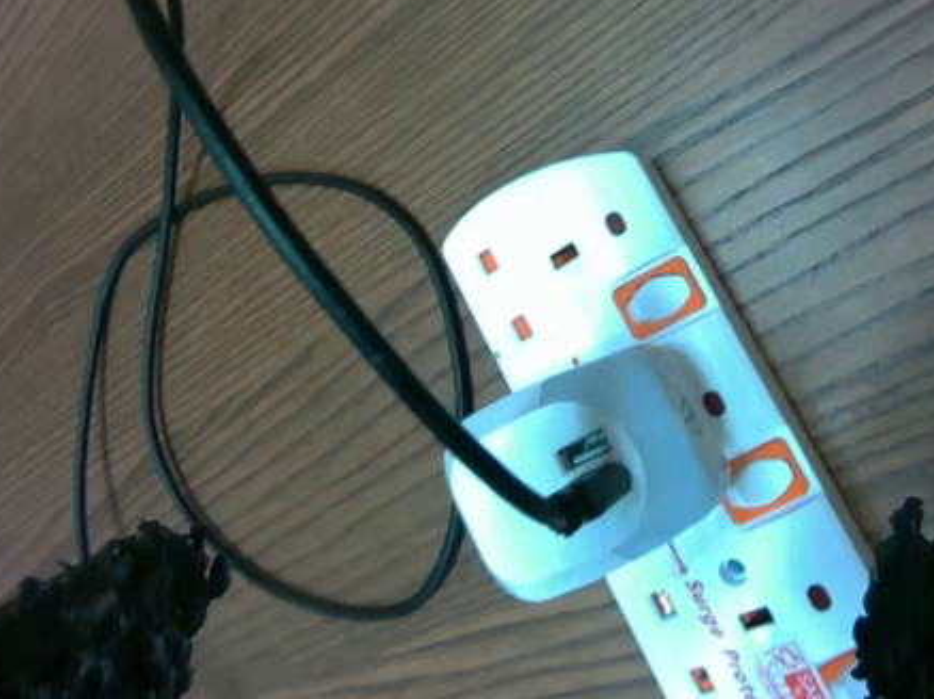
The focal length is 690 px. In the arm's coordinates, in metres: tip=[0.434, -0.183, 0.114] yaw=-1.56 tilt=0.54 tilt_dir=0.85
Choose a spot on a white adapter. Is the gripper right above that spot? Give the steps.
White adapter: pixel (613, 412)
Going straight down, the gripper lands at: (659, 452)
Offset right in the picture ≈ -0.011 m
Offset up in the picture ≈ 0.008 m
Picture right, in the arm's axes = (cos(yaw), sin(yaw)) = (cos(-1.56), sin(-1.56)) = (0.011, -1.000)
Picture up, in the arm's axes = (-sin(yaw), cos(yaw)) = (1.000, 0.011)
Move = offset right × picture right + offset up × picture up = -0.011 × (0.011, -1.000) + 0.008 × (1.000, 0.011) = (0.008, 0.011) m
Goal = tip + move = (0.434, -0.183) + (0.008, 0.011) = (0.442, -0.172) m
Length of the move = √(0.008² + 0.011²) = 0.014 m
Lined up (within 0.02 m)? 0.014 < 0.02, so yes
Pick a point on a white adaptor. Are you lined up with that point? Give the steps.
White adaptor: pixel (730, 563)
Going straight down, the gripper lands at: (659, 452)
Offset right in the picture ≈ 0.011 m
Offset up in the picture ≈ -0.038 m
Picture right, in the arm's axes = (cos(yaw), sin(yaw)) = (cos(-1.56), sin(-1.56)) = (0.011, -1.000)
Picture up, in the arm's axes = (-sin(yaw), cos(yaw)) = (1.000, 0.011)
Move = offset right × picture right + offset up × picture up = 0.011 × (0.011, -1.000) + (-0.038) × (1.000, 0.011) = (-0.038, -0.011) m
Goal = tip + move = (0.434, -0.183) + (-0.038, -0.011) = (0.396, -0.194) m
Length of the move = √((-0.038)² + (-0.011)²) = 0.040 m
Lined up (within 0.02 m)? 0.040 ≥ 0.02, so no
